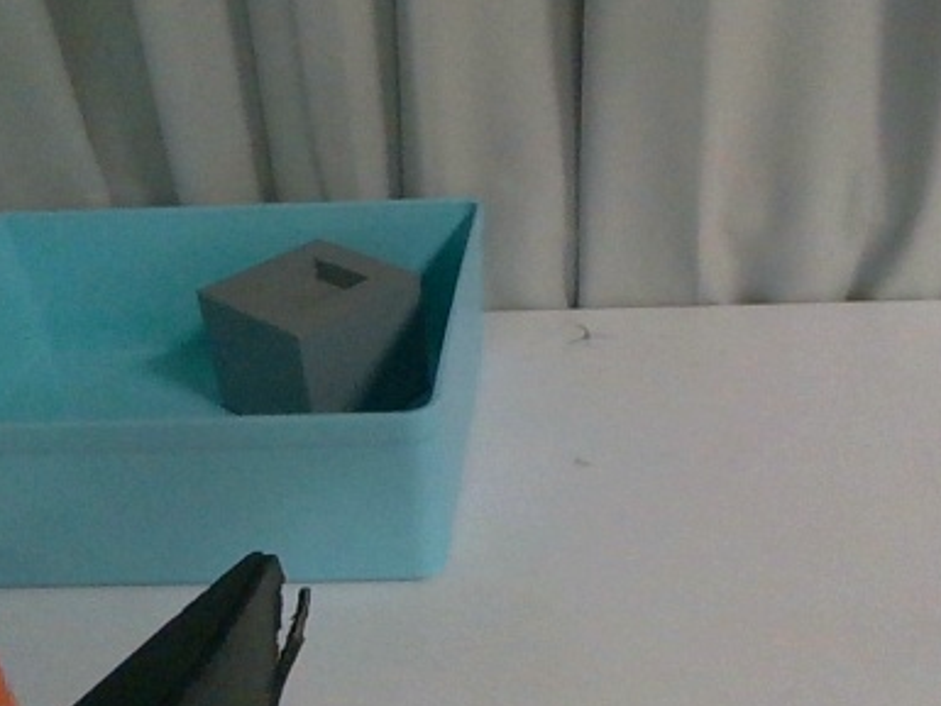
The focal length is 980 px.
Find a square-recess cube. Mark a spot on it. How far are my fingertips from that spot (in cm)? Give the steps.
Where the fingertips would meet: at (639, 560), depth ≈ 10.0 cm
Square-recess cube: at (314, 328), depth ≈ 50.7 cm
Forward = object depth - fingertip depth = 50.7 - 10.0 = 40.7 cm
Right of the fingertips ≈ -13.8 cm
Down from the fingertips ≈ -2.9 cm
Straight-line distance = sqrt(forward^2 + right^2 + down^2) = sqrt(40.7^2 + (-13.8)^2 + (-2.9)^2) = 43.1 cm
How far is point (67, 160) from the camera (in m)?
0.64
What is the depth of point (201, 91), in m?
0.60
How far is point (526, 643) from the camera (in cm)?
43.3
